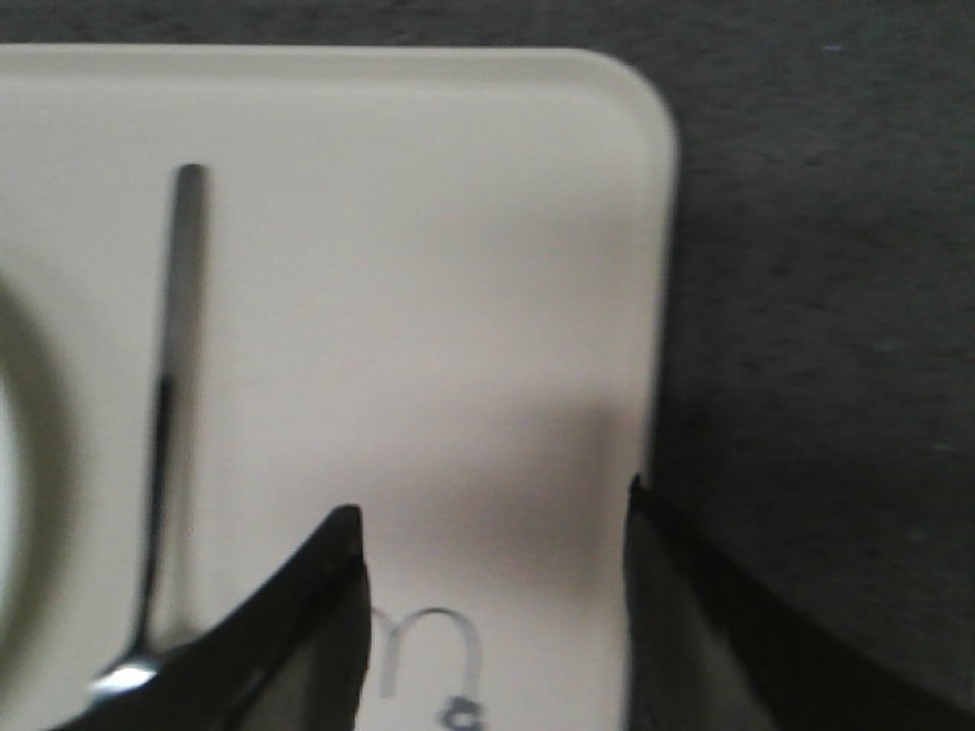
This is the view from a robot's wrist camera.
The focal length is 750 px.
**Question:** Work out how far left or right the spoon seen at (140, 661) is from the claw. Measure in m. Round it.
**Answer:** Left 0.09 m

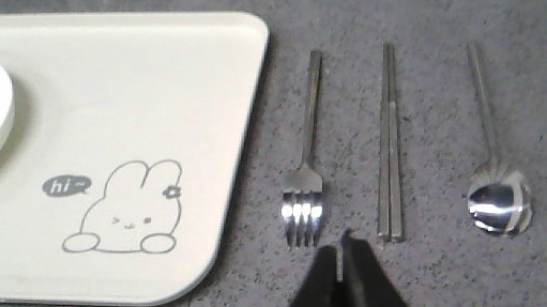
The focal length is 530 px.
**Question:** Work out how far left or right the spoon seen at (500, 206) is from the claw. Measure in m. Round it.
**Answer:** Right 0.09 m

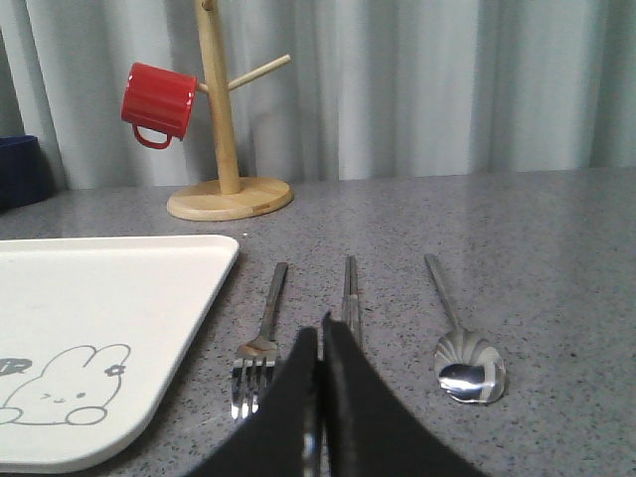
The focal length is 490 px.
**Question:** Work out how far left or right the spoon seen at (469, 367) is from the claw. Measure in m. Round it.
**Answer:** Right 0.08 m

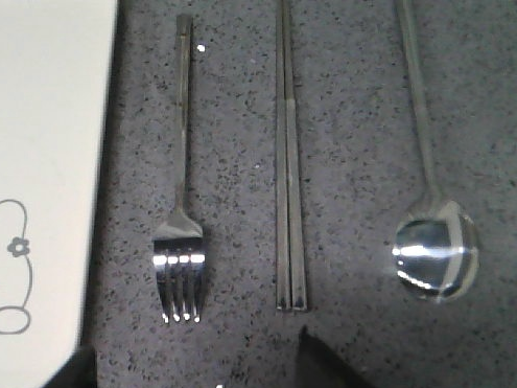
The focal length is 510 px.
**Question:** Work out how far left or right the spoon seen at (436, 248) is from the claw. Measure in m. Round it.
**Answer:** Right 0.11 m

